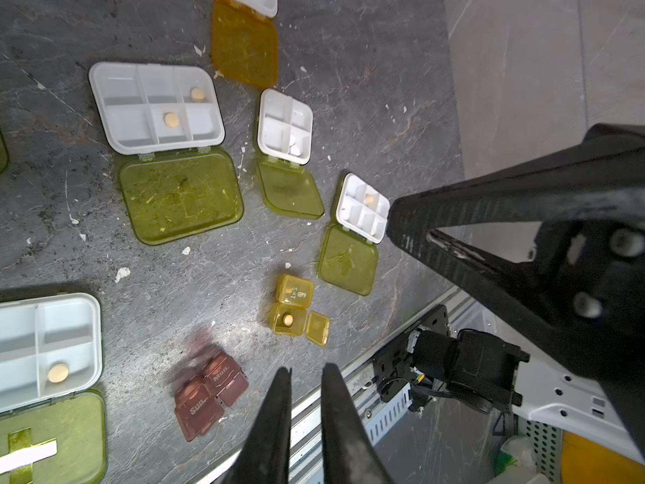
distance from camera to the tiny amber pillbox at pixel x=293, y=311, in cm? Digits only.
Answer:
29.4
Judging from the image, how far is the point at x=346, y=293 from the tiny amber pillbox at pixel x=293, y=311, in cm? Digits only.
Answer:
10.4
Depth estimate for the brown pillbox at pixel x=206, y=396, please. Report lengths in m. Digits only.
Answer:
0.220
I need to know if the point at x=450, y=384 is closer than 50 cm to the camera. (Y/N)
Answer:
Y
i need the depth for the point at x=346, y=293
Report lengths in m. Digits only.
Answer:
0.376
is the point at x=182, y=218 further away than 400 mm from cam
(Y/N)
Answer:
N
